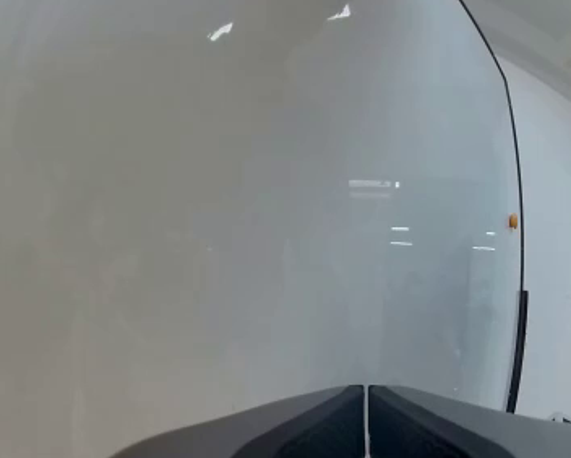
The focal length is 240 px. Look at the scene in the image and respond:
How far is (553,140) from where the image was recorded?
0.810 m

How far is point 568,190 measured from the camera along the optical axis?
731mm

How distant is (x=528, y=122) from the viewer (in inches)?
32.94

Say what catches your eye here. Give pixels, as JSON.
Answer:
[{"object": "board", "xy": [180, 176]}]

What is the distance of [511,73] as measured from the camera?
3.113 ft

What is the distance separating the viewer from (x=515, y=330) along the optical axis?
0.332 metres

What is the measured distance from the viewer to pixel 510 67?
966 millimetres

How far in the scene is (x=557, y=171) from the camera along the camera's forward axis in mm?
760
